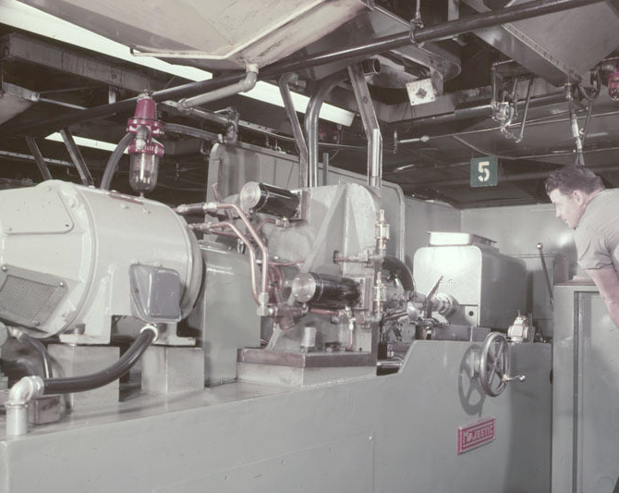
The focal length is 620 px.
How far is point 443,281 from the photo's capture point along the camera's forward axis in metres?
2.70

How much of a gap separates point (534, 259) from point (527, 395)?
96cm

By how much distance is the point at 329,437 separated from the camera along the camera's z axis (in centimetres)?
146

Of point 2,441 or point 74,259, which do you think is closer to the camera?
point 2,441

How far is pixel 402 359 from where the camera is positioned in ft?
6.47

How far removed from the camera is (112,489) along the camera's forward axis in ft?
3.34

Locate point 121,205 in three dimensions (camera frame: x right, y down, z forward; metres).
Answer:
(-0.41, -0.09, 1.35)

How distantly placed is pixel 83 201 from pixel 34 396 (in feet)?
1.39

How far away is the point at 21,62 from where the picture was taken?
2517mm

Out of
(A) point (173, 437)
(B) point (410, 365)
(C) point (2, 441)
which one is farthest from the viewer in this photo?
(B) point (410, 365)

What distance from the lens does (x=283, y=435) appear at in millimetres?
1342

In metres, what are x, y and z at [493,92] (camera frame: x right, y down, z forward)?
(0.78, -0.65, 2.67)

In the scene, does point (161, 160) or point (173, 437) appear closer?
point (173, 437)

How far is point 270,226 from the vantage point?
187 cm

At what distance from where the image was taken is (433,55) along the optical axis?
2.26 meters

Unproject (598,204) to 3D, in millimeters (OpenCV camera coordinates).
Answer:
(1040, -147, 2235)

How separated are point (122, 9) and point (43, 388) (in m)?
1.03

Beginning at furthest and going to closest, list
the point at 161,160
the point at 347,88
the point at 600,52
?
the point at 161,160, the point at 347,88, the point at 600,52

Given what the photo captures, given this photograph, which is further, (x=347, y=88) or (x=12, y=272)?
(x=347, y=88)

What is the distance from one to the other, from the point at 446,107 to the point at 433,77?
2.96 ft

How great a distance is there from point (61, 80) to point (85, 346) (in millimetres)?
2033

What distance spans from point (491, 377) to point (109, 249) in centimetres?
141

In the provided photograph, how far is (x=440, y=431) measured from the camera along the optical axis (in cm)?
188
